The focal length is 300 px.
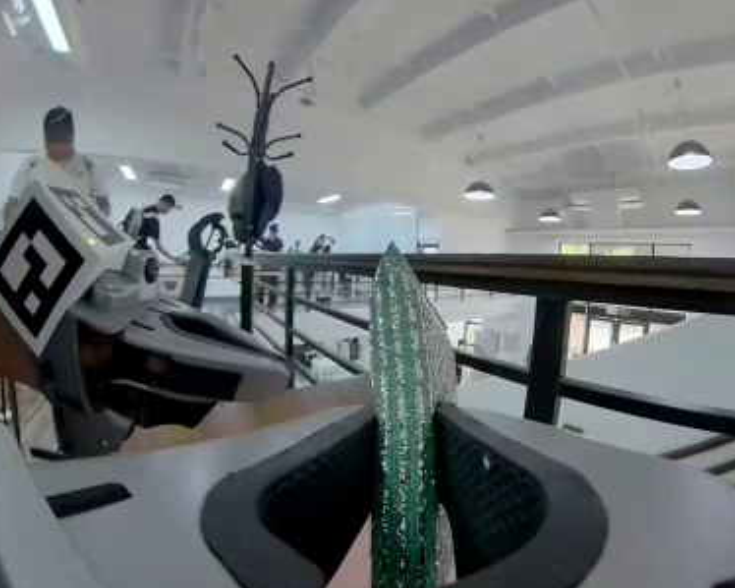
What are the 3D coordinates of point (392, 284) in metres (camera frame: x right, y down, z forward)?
(0.010, -0.004, 0.116)

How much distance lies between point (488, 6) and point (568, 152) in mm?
3259

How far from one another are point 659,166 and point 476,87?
347.8cm

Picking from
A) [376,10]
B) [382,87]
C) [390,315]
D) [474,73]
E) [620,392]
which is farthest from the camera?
[382,87]

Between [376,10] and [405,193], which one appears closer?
[376,10]

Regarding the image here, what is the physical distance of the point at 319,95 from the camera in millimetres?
3964

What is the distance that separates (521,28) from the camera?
7.280 ft

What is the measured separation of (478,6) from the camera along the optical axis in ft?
7.015

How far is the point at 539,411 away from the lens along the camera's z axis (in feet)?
1.590

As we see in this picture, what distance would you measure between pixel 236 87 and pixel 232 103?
24.1 cm

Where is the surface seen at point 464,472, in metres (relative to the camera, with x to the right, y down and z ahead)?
(0.029, 0.057, 0.084)

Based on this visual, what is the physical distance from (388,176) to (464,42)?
95.12 inches

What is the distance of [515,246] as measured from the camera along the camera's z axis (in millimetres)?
5327

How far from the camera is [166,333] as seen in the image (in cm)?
15.8

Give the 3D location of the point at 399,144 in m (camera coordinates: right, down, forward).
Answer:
(0.518, -2.549, 4.667)

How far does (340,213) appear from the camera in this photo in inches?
191.73

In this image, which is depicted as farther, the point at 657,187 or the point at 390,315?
the point at 657,187

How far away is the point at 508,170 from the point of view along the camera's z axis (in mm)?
5217

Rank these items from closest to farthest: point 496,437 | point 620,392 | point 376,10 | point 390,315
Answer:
point 496,437 → point 390,315 → point 620,392 → point 376,10

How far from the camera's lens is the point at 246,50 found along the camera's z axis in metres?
2.944

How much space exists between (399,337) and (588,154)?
6.020 meters

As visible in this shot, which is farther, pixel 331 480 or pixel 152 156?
pixel 152 156

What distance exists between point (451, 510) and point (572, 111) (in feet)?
16.922
